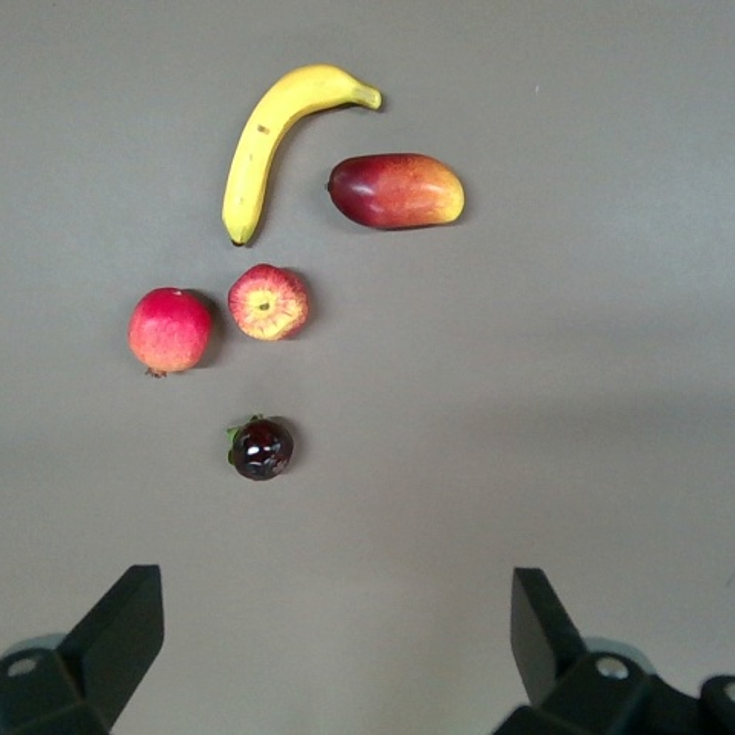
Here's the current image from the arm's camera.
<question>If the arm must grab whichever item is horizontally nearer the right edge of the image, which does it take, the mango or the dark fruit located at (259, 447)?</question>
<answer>The mango.</answer>
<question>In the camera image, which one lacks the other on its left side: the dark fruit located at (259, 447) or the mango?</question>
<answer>The dark fruit.</answer>
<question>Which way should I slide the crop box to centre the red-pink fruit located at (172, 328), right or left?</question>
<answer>Left.</answer>
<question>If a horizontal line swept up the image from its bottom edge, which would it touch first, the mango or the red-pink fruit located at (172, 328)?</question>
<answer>The red-pink fruit.</answer>
